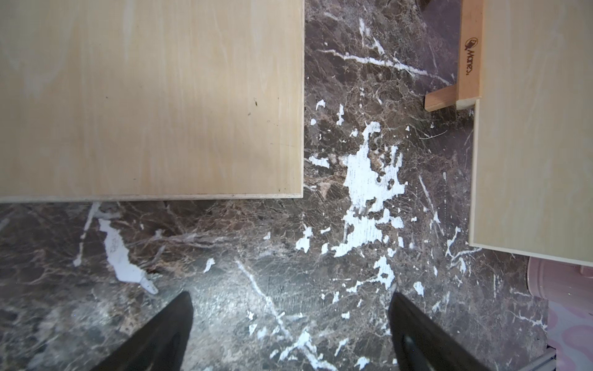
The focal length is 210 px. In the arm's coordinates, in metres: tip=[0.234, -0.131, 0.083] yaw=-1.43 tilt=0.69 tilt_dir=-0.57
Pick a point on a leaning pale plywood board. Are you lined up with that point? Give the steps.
Leaning pale plywood board: pixel (532, 161)
Going straight down, the gripper lands at: (244, 257)
Gap right in the picture ≈ 0.241 m
Gap up in the picture ≈ 0.073 m
Picture right, in the arm's axes = (cos(yaw), sin(yaw)) = (cos(-1.43), sin(-1.43)) = (0.140, -0.990)
Picture up, in the arm's axes = (-sin(yaw), cos(yaw)) = (0.990, 0.140)
Move = gap right * picture right + gap up * picture up = 0.241 * (0.140, -0.990) + 0.073 * (0.990, 0.140) = (0.106, -0.228) m
New position = tip + move = (0.234, -0.131) + (0.106, -0.228) = (0.340, -0.359) m
Length of the move = sqrt(0.106^2 + (-0.228)^2) = 0.251 m
Lined up (within 0.02 m)? 0.251 >= 0.02, so no
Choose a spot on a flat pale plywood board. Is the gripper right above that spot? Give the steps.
Flat pale plywood board: pixel (151, 95)
Going straight down, the gripper lands at: (244, 257)
Gap right in the picture ≈ -0.061 m
Gap up in the picture ≈ 0.105 m
Picture right, in the arm's axes = (cos(yaw), sin(yaw)) = (cos(-1.43), sin(-1.43)) = (0.140, -0.990)
Picture up, in the arm's axes = (-sin(yaw), cos(yaw)) = (0.990, 0.140)
Move = gap right * picture right + gap up * picture up = -0.061 * (0.140, -0.990) + 0.105 * (0.990, 0.140) = (0.095, 0.075) m
New position = tip + move = (0.234, -0.131) + (0.095, 0.075) = (0.329, -0.056) m
Length of the move = sqrt(0.095^2 + 0.075^2) = 0.121 m
Lined up (within 0.02 m)? 0.121 >= 0.02, so no
